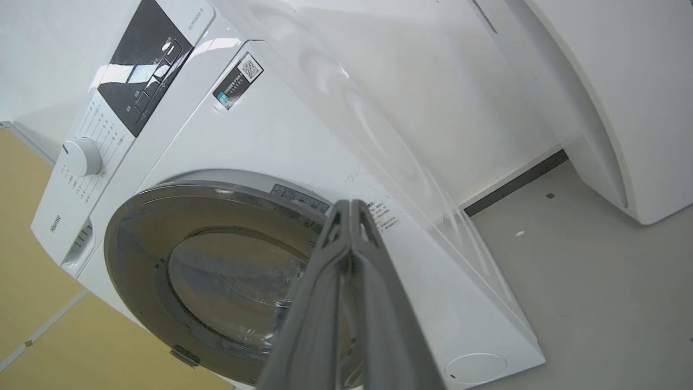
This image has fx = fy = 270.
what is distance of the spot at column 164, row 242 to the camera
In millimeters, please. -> Around 408 mm.
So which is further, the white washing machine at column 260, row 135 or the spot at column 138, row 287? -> The spot at column 138, row 287, by depth.
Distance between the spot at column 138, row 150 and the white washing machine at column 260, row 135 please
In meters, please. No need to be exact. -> I get 0.19 m.
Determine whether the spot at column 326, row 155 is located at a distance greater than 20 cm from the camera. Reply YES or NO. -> YES
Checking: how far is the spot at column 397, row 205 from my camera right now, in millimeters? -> 339 mm.
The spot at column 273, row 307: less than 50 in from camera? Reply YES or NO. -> YES
